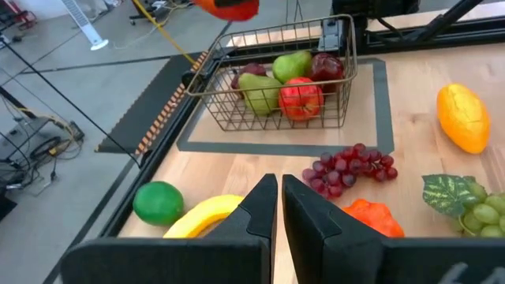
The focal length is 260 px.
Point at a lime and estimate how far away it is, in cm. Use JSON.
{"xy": [158, 203], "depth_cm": 37.7}
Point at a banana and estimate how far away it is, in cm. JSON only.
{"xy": [213, 209], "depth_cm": 37.6}
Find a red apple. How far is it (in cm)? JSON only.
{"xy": [301, 99], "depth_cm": 43.5}
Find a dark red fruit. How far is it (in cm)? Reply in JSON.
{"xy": [387, 160], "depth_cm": 36.4}
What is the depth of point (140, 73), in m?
2.92
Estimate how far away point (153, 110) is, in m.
2.29
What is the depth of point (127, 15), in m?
4.79
